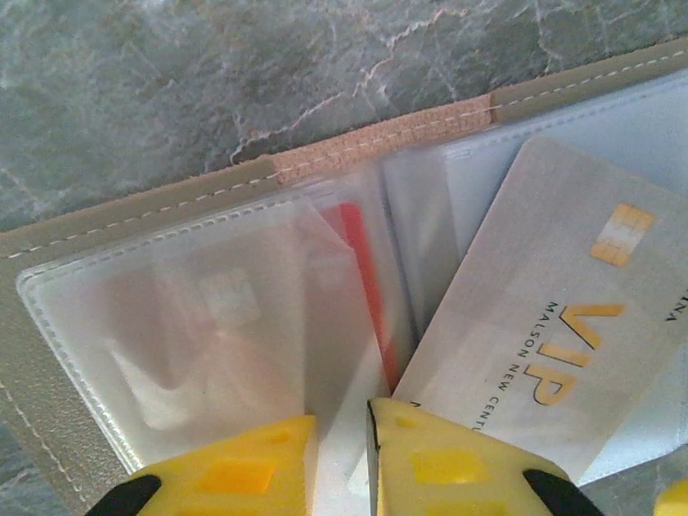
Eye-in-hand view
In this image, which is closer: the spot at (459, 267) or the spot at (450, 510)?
The spot at (450, 510)
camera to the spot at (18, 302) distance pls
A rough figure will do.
About 76 millimetres
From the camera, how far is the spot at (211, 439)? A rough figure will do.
About 86 millimetres
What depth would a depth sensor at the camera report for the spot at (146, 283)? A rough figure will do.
About 74 millimetres
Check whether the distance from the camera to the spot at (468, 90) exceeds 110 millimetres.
No
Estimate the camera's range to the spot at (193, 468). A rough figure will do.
About 67 millimetres
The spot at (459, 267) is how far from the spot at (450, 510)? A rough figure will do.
About 41 millimetres
